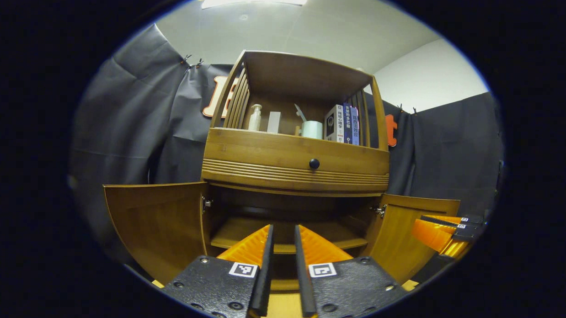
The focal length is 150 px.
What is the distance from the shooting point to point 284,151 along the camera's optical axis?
13.40 inches

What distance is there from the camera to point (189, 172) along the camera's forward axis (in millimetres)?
621

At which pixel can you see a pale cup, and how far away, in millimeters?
[311,129], 494 millimeters

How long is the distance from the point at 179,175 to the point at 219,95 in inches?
22.17

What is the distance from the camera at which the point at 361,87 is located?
0.55 metres

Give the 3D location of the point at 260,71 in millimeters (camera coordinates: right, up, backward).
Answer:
(-107, 465, -563)

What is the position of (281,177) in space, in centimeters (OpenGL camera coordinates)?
(-0.4, -5.0, -33.5)

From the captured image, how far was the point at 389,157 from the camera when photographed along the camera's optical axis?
1.218 feet

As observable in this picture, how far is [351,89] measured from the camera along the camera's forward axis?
0.59 meters

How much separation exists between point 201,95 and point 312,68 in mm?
668

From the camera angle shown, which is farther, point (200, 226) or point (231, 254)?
point (200, 226)

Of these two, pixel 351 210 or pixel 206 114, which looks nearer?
pixel 351 210

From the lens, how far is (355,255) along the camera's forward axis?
1.280 feet

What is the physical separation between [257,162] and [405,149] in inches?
44.24

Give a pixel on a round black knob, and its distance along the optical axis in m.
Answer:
(314, 163), 0.337 m

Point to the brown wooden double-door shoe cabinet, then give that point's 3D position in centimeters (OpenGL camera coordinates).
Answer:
[296,157], at (3.2, 0.4, -34.2)

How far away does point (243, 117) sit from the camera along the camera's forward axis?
0.70 meters

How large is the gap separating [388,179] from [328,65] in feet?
1.80

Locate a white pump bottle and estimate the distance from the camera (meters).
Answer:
(255, 118), 0.594 meters

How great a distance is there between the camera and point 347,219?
527 mm

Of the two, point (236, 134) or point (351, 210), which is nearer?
point (236, 134)
